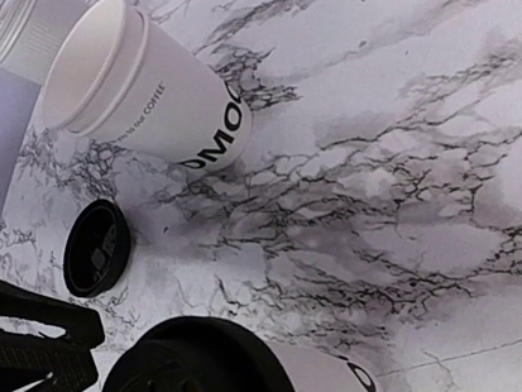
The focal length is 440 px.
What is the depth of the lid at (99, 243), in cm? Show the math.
Real size ≈ 8.7 cm
Edge pixels: (80, 296), (115, 203)
Apparent size = sqrt((115 - 80)^2 + (296 - 203)^2) = 99 px
Depth = focal length * real size / apparent size = 440 * 8.7 / 99 = 38.7 cm
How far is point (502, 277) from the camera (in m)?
0.18
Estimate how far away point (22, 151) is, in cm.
62.5
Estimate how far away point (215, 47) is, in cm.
35.5
